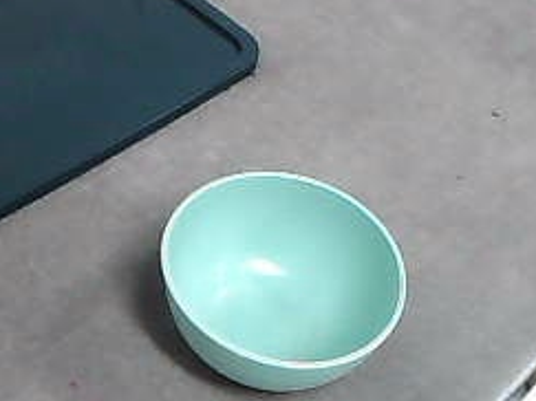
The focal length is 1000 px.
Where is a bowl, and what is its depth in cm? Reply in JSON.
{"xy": [283, 276], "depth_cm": 53.5}
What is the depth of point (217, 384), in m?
0.494
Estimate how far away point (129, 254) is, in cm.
53.8
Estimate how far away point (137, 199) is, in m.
0.566
